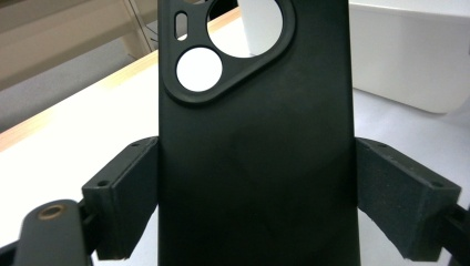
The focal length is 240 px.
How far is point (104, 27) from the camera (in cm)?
142.7
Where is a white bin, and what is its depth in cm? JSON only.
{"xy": [410, 34], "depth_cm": 20.2}
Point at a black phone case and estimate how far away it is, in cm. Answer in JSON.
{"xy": [258, 207], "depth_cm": 8.7}
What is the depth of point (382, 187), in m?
0.07
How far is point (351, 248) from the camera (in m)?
0.08
